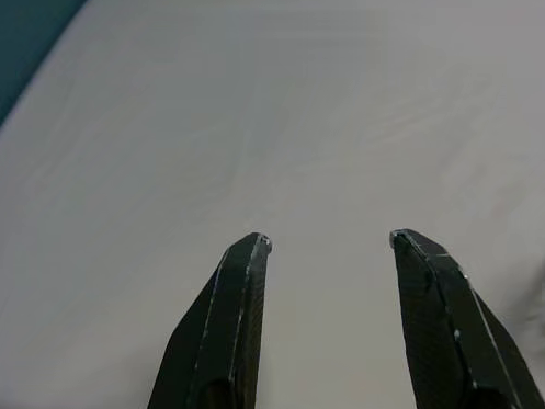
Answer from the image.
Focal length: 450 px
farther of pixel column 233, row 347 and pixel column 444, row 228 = pixel column 444, row 228
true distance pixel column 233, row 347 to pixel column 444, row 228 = 39 centimetres
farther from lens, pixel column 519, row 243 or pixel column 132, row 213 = pixel column 132, row 213
